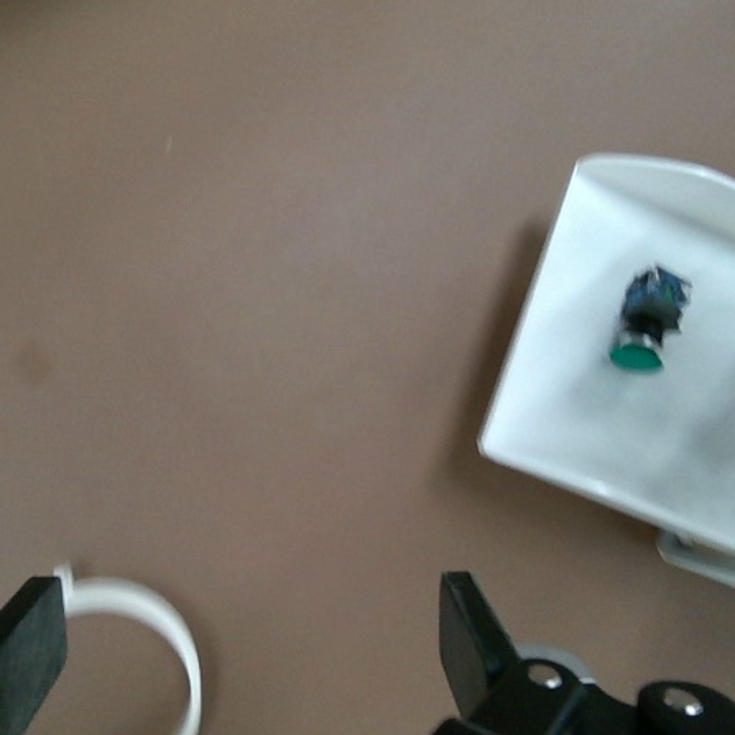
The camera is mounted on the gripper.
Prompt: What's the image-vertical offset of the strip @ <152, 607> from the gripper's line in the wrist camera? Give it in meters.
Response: 0.170 down

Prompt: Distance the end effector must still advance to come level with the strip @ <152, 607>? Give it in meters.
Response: 0.319

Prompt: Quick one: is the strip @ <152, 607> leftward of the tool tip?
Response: Yes.

